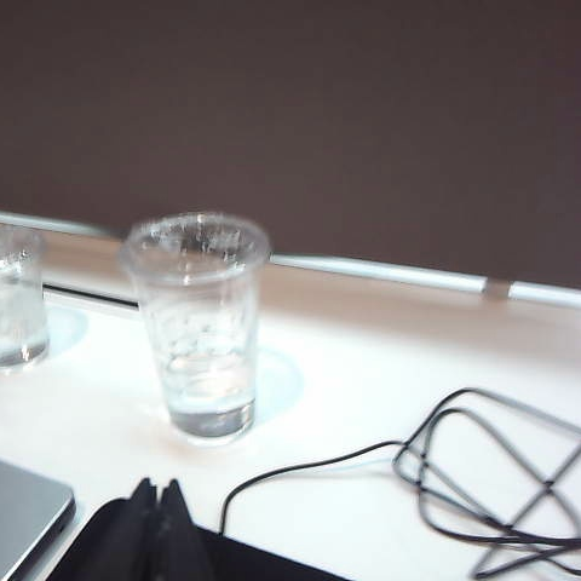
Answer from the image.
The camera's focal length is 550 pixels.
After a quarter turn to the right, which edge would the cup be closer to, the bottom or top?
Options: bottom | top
top
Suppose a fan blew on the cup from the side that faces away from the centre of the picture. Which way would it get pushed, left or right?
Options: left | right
right
